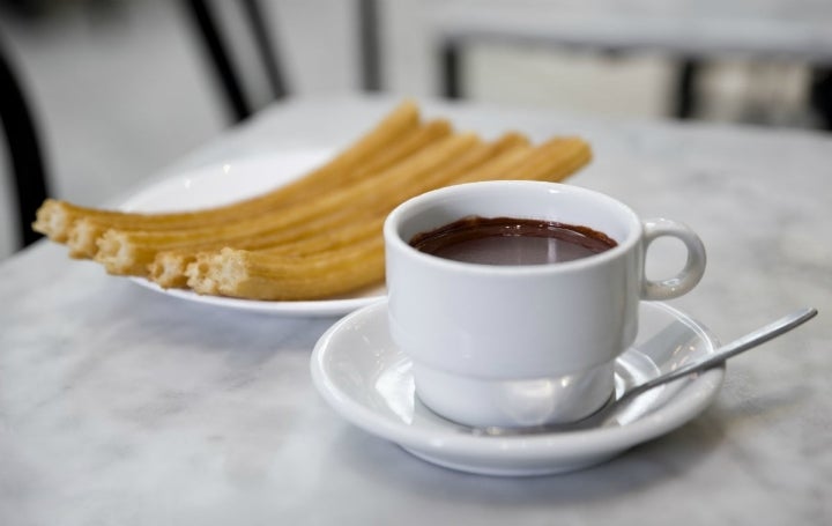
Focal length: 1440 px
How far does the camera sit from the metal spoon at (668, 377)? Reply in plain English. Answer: Relative to the camera, the metal spoon at (668, 377) sits at a depth of 20.3 inches.
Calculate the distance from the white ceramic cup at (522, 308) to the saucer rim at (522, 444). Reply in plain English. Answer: The distance from the white ceramic cup at (522, 308) to the saucer rim at (522, 444) is 1.8 inches.
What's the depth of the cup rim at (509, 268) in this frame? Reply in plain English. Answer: The cup rim at (509, 268) lies at roughly 18.7 inches from the camera.
